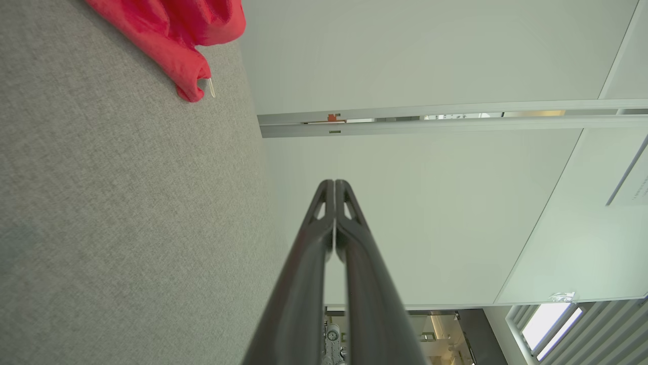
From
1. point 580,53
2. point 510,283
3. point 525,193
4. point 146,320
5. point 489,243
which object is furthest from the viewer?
point 510,283

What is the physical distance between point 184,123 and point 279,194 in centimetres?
69.8

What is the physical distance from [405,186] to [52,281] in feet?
2.79

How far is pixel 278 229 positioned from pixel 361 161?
16.00 inches

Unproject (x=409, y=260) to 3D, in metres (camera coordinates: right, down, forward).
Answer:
(0.372, 0.377, 1.065)

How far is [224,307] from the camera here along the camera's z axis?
0.28 meters

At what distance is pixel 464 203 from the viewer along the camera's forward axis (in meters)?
0.88

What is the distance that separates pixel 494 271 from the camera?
1074 millimetres

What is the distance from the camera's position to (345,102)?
0.71 meters

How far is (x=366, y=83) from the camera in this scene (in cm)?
67.8

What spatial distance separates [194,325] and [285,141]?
61.4 cm

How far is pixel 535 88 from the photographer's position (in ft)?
2.13

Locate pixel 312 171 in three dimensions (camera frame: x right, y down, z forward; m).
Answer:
(-0.039, -0.008, 0.844)

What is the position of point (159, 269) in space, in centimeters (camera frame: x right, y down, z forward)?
(-13.0, 7.6, 19.0)

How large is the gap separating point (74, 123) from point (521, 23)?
82.6cm

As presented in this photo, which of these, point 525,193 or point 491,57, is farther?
point 525,193

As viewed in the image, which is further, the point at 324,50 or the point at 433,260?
the point at 433,260

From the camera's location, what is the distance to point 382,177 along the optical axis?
0.84 m

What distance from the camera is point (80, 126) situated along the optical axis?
0.445ft

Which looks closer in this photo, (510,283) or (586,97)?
(586,97)

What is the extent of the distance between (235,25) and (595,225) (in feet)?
4.35

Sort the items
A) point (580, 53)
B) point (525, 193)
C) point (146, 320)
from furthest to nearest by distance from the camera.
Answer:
point (525, 193) → point (580, 53) → point (146, 320)

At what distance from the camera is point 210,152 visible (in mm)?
261
